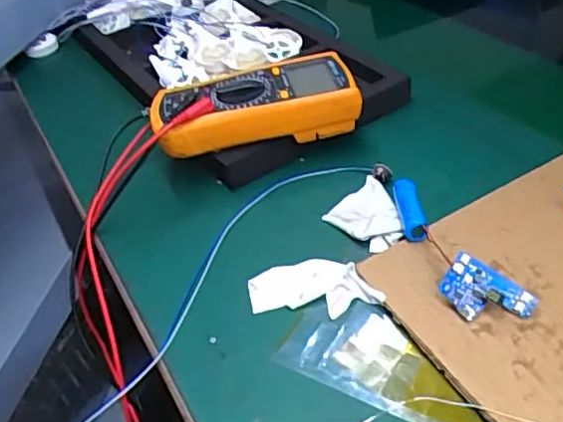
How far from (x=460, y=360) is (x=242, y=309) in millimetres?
159

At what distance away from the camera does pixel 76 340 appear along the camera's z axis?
1.00m

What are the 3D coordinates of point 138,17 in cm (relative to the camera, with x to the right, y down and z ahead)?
(-17.8, -24.6, 73.1)

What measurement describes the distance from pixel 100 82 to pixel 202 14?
165mm

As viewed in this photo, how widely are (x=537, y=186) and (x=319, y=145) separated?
19.6 cm

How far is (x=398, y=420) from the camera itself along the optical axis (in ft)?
1.07

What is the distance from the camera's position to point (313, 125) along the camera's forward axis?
0.50 metres

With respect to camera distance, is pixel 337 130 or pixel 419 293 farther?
pixel 337 130

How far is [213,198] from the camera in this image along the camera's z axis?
1.680 ft

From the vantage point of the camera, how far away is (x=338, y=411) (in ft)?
1.12

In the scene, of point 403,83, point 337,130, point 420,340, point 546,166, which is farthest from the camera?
point 403,83

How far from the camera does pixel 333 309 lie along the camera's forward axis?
15.42 inches

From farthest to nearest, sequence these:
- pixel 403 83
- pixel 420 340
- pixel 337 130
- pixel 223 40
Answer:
pixel 223 40 > pixel 403 83 > pixel 337 130 > pixel 420 340

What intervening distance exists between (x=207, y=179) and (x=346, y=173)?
0.413 feet

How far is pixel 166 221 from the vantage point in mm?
501

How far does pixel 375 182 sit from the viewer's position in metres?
0.48

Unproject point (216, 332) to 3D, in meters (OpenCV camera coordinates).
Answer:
(-0.043, 0.083, 0.396)

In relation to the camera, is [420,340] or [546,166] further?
[546,166]

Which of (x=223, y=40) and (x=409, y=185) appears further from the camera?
(x=223, y=40)

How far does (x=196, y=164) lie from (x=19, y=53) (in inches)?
16.04

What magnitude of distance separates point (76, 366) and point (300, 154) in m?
0.68

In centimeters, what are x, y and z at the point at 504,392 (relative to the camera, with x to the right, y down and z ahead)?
(13.0, 10.6, 31.5)

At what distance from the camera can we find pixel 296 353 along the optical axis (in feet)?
1.23
